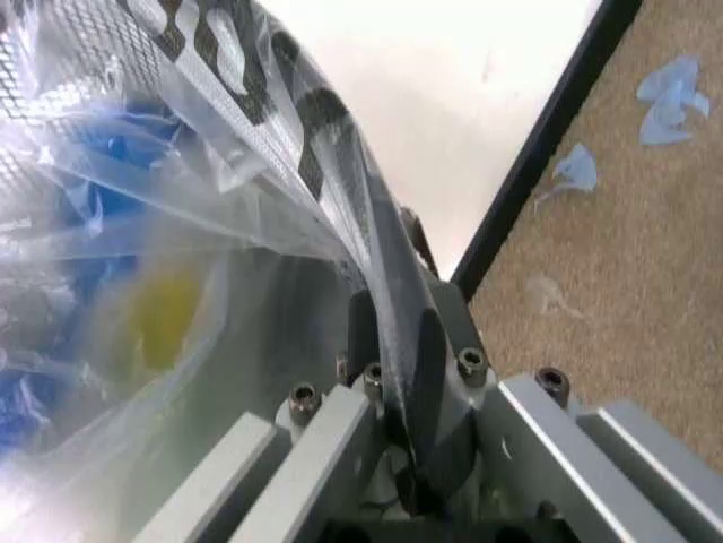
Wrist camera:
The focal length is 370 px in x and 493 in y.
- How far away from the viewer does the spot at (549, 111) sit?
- 44.6 cm
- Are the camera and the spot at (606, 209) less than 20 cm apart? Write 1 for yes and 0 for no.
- 0
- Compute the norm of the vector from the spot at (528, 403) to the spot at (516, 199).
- 44.9 cm
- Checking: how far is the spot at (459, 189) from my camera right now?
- 43.9 cm
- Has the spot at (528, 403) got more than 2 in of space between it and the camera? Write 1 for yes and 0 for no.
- 1
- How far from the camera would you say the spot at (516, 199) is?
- 47.9 cm
